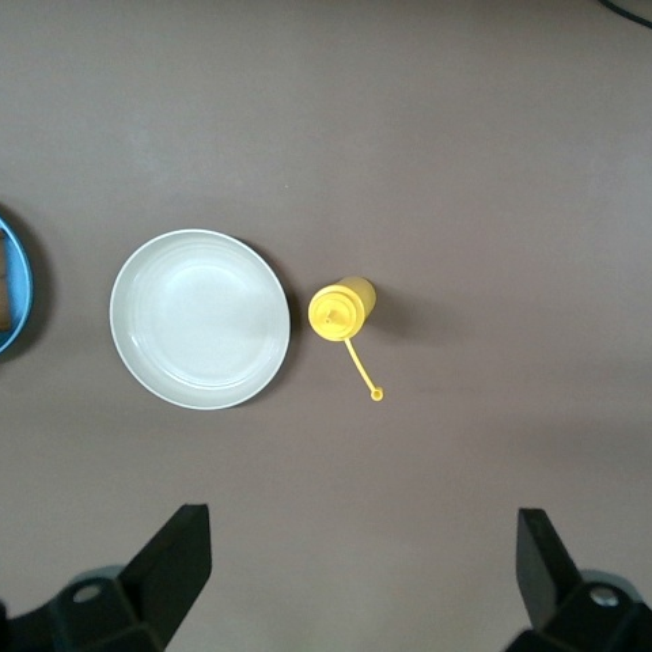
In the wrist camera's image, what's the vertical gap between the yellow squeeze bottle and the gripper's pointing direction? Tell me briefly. Jog 5 cm up.
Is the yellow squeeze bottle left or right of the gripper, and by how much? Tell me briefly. It's 4 cm left.
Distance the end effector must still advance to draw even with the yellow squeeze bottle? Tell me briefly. 27 cm more.
